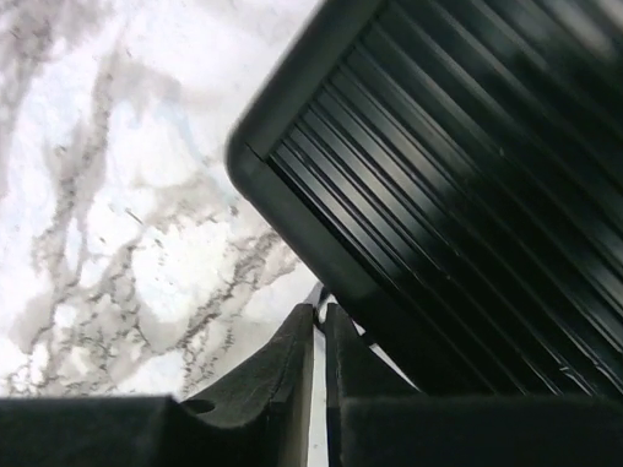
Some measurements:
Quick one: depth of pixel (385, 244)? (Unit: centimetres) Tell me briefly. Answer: The z-distance from the camera to pixel (385, 244) is 10.1 cm.
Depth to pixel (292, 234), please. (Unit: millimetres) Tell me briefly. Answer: The depth of pixel (292, 234) is 111 mm.
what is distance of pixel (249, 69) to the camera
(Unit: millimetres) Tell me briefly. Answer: The camera sees pixel (249, 69) at a depth of 181 mm.
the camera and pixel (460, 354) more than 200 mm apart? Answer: no
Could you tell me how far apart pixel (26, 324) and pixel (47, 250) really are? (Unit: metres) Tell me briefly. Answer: Pixel (26, 324) and pixel (47, 250) are 0.056 m apart.
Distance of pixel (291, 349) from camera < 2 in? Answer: no
